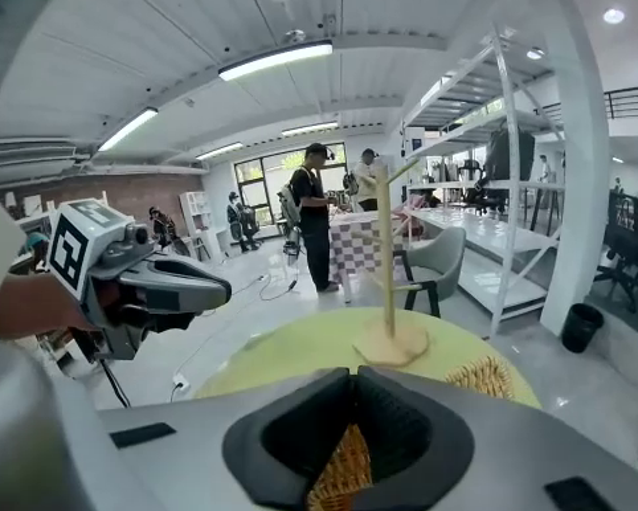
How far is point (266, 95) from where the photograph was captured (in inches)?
114.06

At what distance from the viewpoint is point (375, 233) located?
1.66m

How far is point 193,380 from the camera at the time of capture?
1.28 metres

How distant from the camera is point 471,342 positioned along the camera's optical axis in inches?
12.05

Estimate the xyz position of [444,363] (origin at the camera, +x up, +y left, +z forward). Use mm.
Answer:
(-196, -220, 286)

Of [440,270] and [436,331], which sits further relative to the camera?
[440,270]

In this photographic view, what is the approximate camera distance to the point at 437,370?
0.28 metres

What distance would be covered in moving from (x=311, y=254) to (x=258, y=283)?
1.14 meters

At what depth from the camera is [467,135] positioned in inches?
47.44

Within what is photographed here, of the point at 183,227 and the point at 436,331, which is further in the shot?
the point at 183,227

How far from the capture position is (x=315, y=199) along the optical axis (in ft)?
6.06

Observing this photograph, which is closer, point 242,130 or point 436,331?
point 436,331

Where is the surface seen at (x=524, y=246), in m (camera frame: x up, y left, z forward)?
(0.079, -1.307, 0.880)

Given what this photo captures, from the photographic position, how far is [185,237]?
492.2cm

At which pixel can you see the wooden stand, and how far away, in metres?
(388, 264), 0.335 metres

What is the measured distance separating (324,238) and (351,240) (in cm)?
44.4

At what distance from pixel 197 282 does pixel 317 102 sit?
4206mm

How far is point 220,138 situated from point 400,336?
16.054 ft
